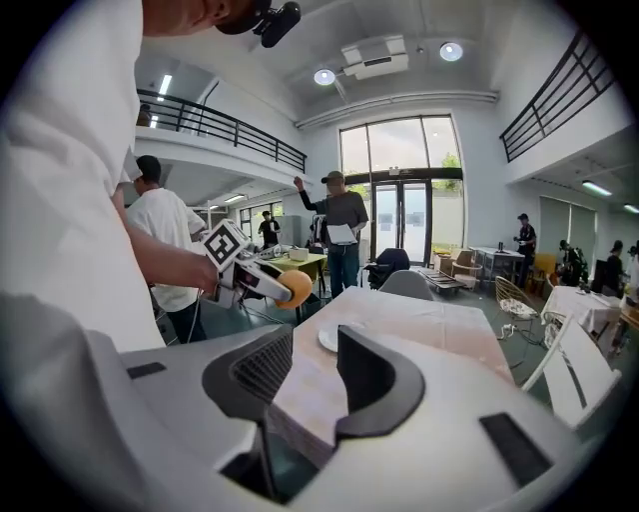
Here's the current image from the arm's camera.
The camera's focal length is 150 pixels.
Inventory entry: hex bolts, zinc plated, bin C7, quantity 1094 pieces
**What's the camera's distance to the spot at pixel (295, 289)? No need to be exact. Use a full sentence.**
The camera's distance to the spot at pixel (295, 289) comes out to 1 foot.

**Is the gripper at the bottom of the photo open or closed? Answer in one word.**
Open

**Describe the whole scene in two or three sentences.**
This is a wide fisheye view of a bright indoor hall with white walls, tall glass doors and upper levels with dark railings. Several people are standing around tables and chairs, and one person close to the camera is wearing a white top. A gripper with dark fingers is in the foreground, in front of a table with a pale cover.

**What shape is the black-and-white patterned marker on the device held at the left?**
The marker is square.

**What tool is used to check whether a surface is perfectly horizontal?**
A spirit level

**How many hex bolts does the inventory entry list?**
The entry lists 1094 pieces.

